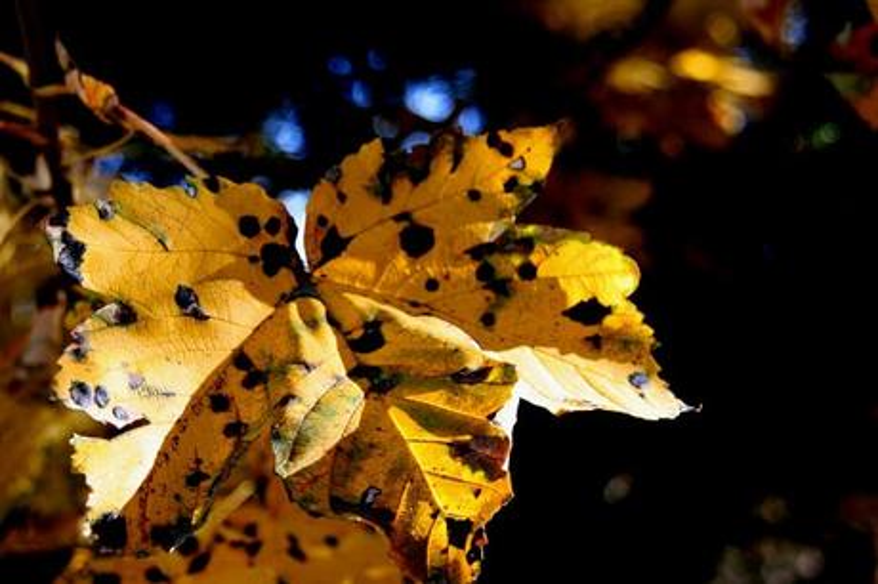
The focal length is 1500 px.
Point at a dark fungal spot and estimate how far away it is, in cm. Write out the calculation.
Location: (71, 256)
Edges: (67, 231), (77, 281)
Apparent span = sqrt((77 - 67)^2 + (281 - 231)^2) = 51 px
Actual span: about 1.0 cm
Depth = focal length * actual span / apparent span = 1500 * 1.0 / 51 = 29.4 cm
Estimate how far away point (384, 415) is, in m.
0.298
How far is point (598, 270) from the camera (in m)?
0.320
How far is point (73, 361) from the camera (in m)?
0.294
